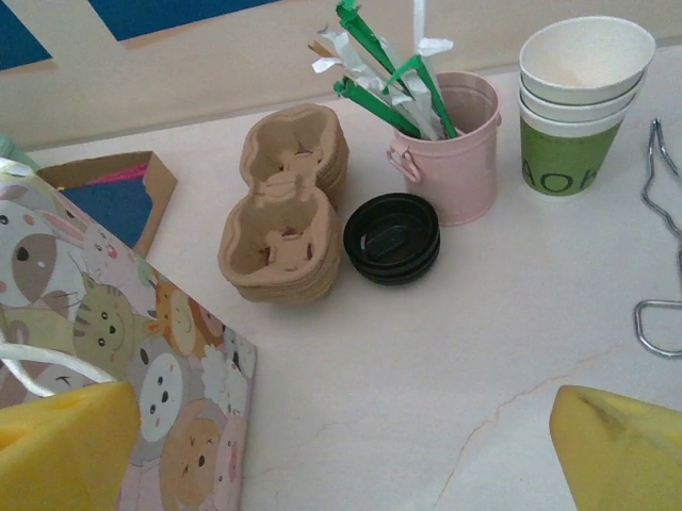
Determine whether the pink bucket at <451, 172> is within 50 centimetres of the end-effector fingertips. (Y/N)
Y
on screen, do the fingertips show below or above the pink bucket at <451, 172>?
In the image, the fingertips are below the pink bucket at <451, 172>.
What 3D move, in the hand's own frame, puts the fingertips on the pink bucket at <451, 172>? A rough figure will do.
You'd move 9 centimetres right, 3 centimetres down and 29 centimetres forward.
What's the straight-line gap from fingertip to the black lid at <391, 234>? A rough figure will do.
Roughly 32 centimetres.
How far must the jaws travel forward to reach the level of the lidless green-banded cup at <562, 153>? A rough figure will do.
28 centimetres or so.
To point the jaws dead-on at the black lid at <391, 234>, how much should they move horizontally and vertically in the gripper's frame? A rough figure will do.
The alignment correction needed for the black lid at <391, 234> in the end effector's frame is 5 centimetres right and 9 centimetres down.
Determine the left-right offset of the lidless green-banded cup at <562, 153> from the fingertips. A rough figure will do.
Close to 18 centimetres right.
